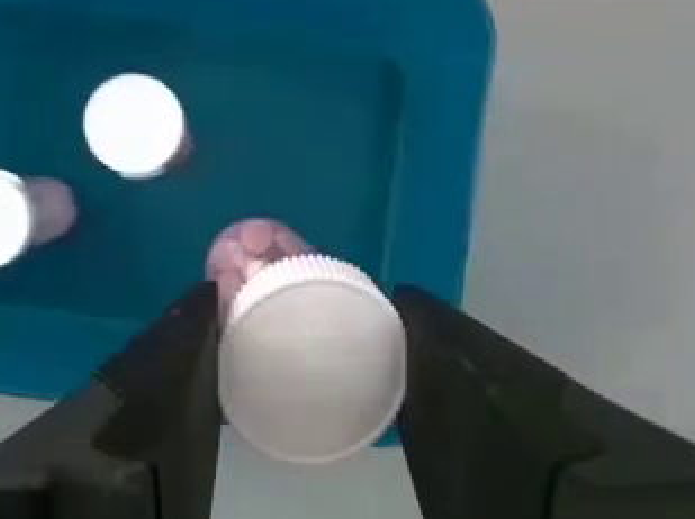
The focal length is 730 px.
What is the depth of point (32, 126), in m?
0.256
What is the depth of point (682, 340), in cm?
24.9
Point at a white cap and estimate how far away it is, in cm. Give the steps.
Location: (311, 349)
Opposite edges: (312, 257), (312, 461)
Apparent span = 461 - 257 = 204 px
Actual span ≈ 2.7 cm
Distance = focal length · actual span / apparent span = 730 · 2.7 / 204 = 9.7 cm
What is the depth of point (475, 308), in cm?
25.2
